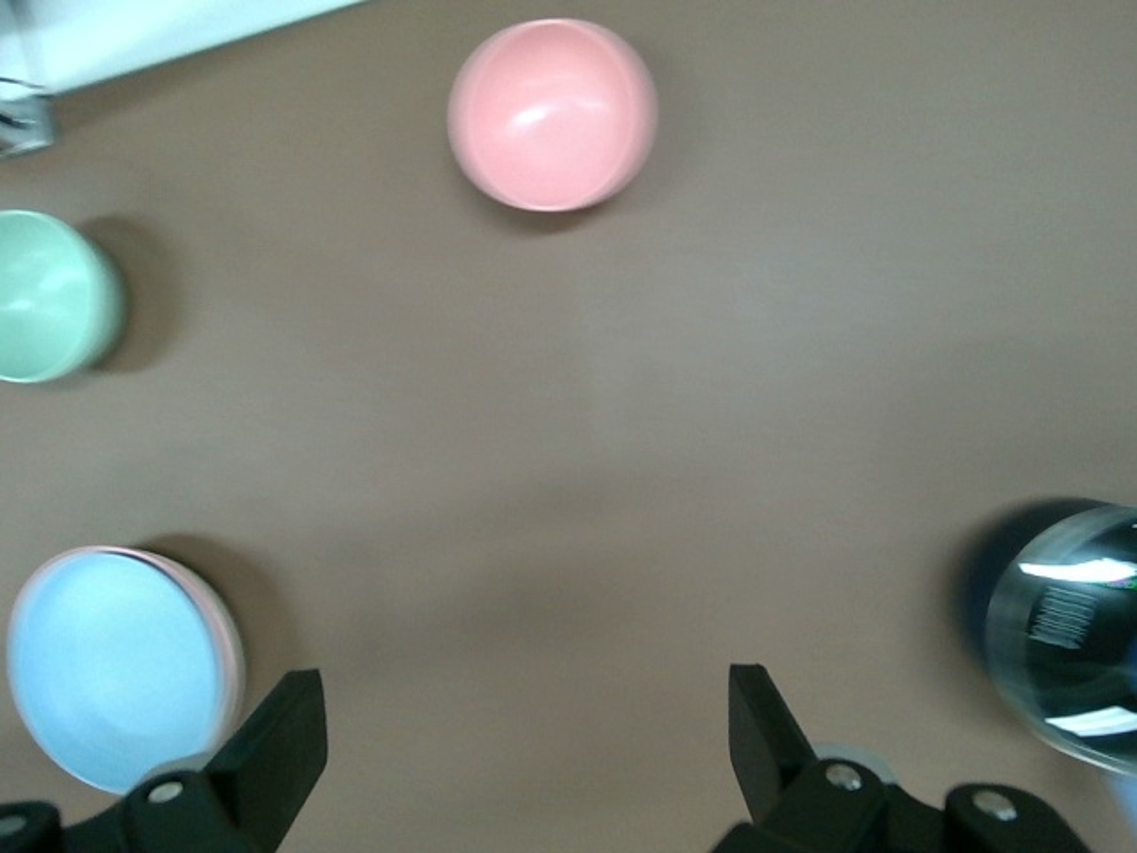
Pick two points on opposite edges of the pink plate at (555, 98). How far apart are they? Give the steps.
Physical span ≈ 15.1 cm
Edge pixels: (450, 115), (654, 115)
Span in pixels = 654 − 450 = 204 px
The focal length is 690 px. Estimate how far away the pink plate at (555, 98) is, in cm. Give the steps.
Distance = focal length × physical span / span in pixels = 690 × 15.1 / 204 = 51.1 cm
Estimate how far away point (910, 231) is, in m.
0.514
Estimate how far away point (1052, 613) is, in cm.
44.1
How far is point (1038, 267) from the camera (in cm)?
50.7
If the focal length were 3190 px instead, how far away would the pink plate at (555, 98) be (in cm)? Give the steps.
Distance = focal length × physical span / span in pixels = 3190 × 15.1 / 204 = 236.1 cm
